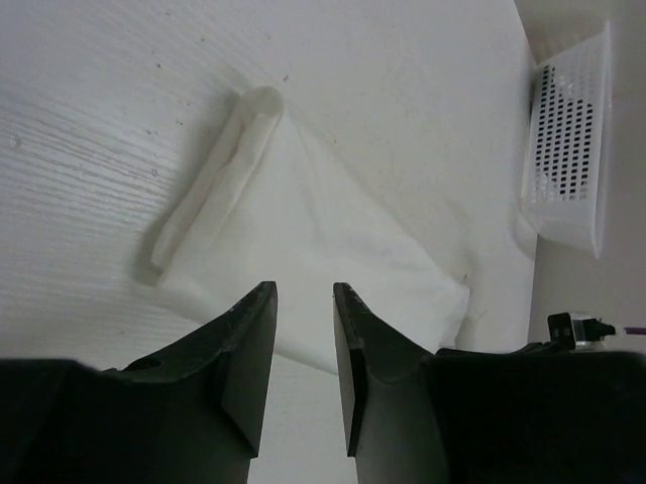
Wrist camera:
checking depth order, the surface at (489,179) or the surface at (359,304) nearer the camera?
surface at (359,304)
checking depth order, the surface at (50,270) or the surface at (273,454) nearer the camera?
surface at (50,270)
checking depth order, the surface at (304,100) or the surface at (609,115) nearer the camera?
surface at (304,100)
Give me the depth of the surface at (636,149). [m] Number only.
0.751
